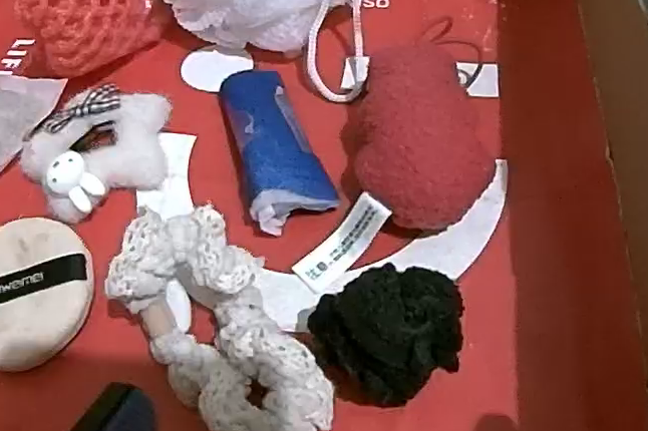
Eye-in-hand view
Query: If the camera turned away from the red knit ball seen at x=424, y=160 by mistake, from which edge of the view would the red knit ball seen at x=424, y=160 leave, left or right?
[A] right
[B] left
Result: A
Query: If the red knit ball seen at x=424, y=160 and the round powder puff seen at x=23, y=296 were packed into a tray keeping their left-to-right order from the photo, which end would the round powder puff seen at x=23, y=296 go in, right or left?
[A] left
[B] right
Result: A
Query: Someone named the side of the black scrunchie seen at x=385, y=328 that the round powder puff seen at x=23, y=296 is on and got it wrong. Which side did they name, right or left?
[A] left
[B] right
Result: B
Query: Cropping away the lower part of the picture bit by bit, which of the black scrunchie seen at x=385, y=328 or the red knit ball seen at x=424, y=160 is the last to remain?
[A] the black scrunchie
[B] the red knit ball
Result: B
